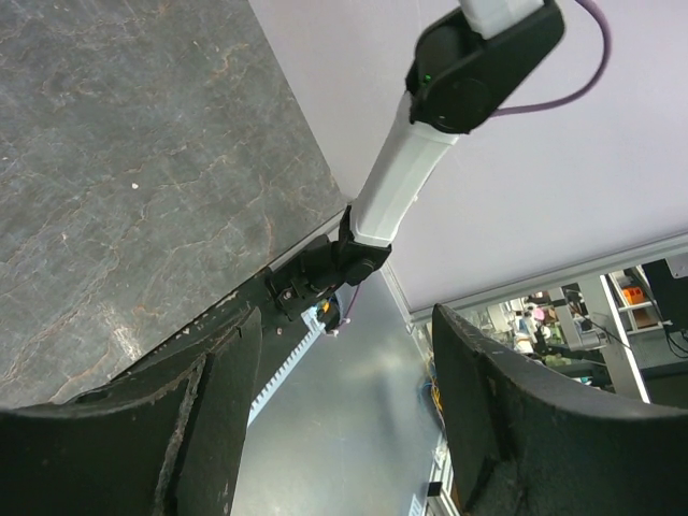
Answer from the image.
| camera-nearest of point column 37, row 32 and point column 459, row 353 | point column 459, row 353 |
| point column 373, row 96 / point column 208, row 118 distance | 36.2 centimeters |
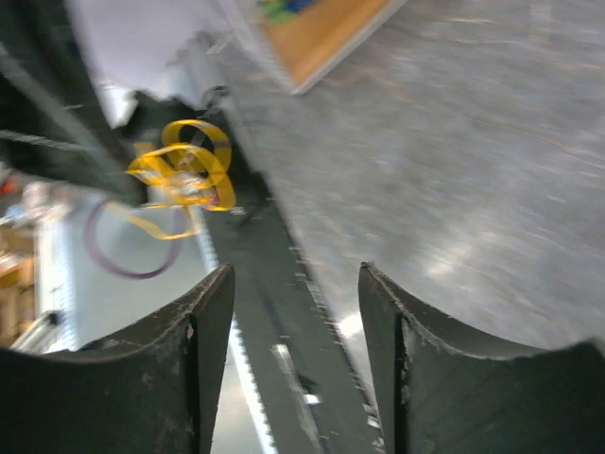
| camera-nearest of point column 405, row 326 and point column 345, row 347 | point column 405, row 326 |
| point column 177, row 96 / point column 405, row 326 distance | 39.5 centimeters |
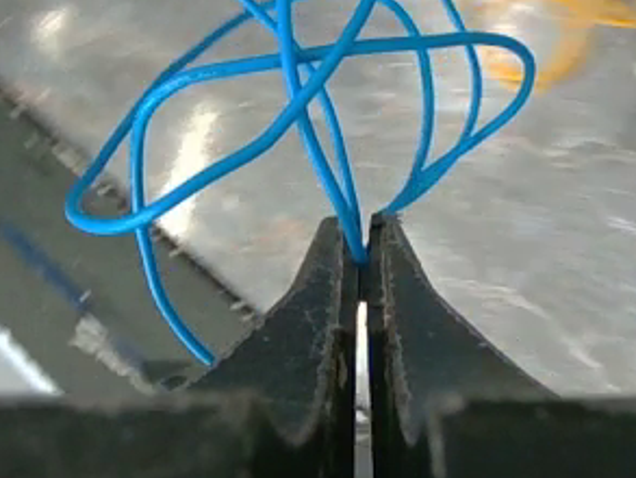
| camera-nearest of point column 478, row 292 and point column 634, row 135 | point column 634, row 135 |
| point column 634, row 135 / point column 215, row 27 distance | 13.8 centimeters |
